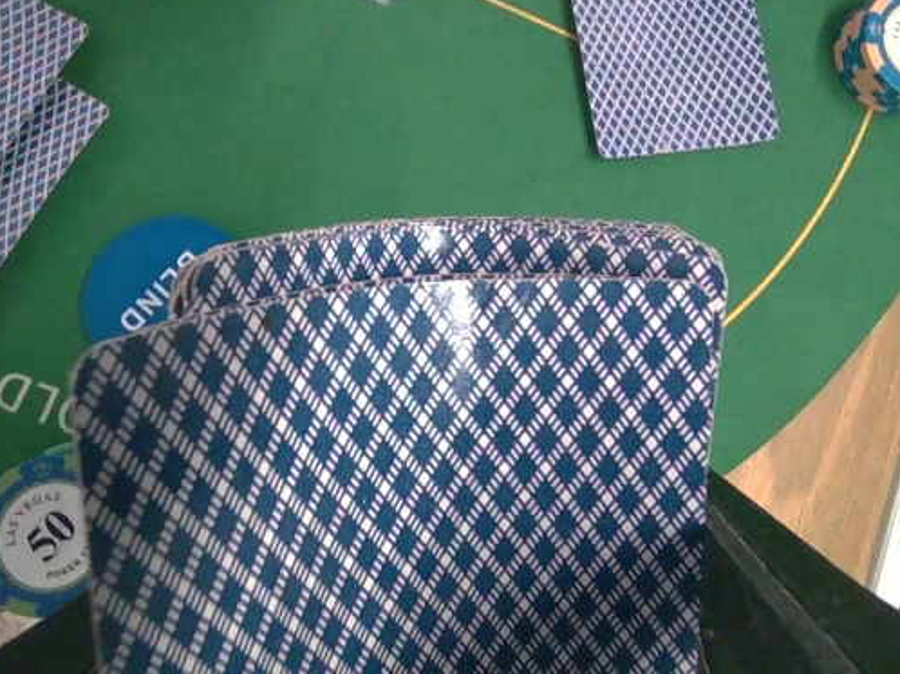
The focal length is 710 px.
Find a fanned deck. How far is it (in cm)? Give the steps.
Location: (405, 439)
Edge pixels: (78, 446), (709, 446)
Span in the image = 709 − 78 = 631 px
Physical span ≈ 5.8 cm
Depth = focal length × physical span / span in the image = 710 × 5.8 / 631 = 6.5 cm
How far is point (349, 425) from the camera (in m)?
0.07
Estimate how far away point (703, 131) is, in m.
0.23
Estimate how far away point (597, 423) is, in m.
0.07
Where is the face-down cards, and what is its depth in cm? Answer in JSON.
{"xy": [667, 24], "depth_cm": 23.0}
